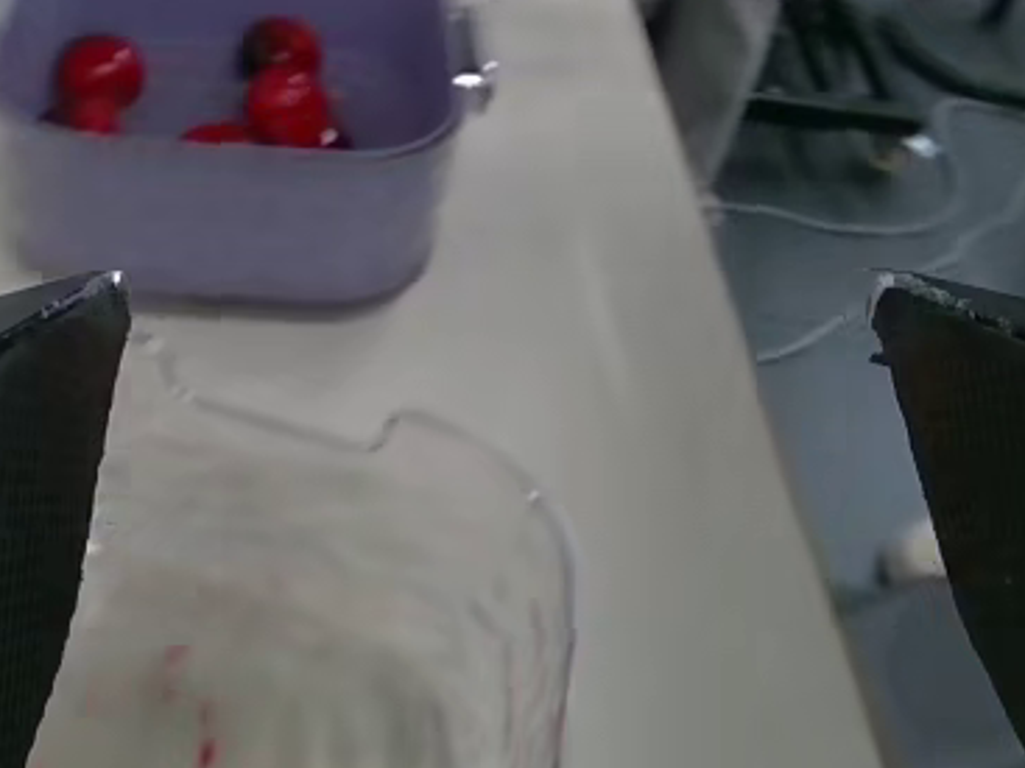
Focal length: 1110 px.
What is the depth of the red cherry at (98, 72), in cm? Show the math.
Physical size ≈ 3.0 cm
Edge pixels: (57, 72), (143, 72)
Size in the image = 143 - 57 = 86 px
Depth = focal length × physical size / size in the image = 1110 × 3.0 / 86 = 38.7 cm
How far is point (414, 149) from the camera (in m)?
0.327
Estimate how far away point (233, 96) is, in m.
0.424
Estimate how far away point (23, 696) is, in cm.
7.4
